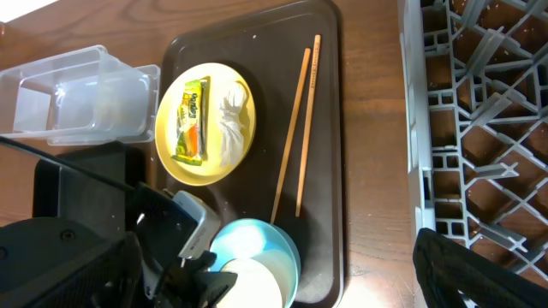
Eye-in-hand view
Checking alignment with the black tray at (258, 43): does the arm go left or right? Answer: left
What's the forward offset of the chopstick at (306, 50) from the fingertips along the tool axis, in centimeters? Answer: about 31.7cm
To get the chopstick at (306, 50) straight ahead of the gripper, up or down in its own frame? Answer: up
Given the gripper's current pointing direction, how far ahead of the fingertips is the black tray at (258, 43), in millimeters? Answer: about 364mm
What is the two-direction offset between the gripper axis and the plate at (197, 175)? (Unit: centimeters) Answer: left: 11.4cm, down: 13.5cm
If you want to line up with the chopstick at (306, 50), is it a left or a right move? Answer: right
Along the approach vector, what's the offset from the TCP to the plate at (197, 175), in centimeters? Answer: about 29.5cm
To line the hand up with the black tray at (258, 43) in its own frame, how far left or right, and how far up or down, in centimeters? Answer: left: 2.2cm, up: 4.9cm
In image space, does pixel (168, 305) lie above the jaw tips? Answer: no
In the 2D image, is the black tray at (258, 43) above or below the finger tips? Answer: above
